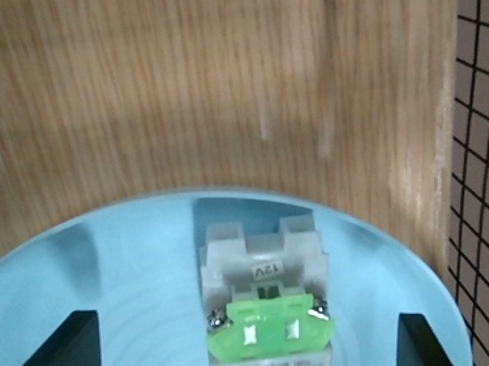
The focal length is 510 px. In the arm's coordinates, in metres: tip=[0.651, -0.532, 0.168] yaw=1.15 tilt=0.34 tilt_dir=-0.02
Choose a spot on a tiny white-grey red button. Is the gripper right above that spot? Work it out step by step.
Tiny white-grey red button: at (262, 351)
Where the gripper would land: (248, 341)
Error right in the image ≈ 0.003 m
Error up in the image ≈ 0.011 m
Image right, in the arm's axes = (cos(yaw), sin(yaw)) = (cos(1.15), sin(1.15)) = (0.408, 0.913)
Image up, in the arm's axes = (-sin(yaw), cos(yaw)) = (-0.913, 0.408)
Move = error right · image right + error up · image up = 0.003 · (0.408, 0.913) + 0.011 · (-0.913, 0.408) = (-0.009, 0.007) m
New position = tip + move = (0.651, -0.532) + (-0.009, 0.007) = (0.642, -0.525) m
Distance to move = √((-0.009)² + 0.007²) = 0.011 m
Lined up (within 0.02 m)? 0.011 < 0.02, so yes
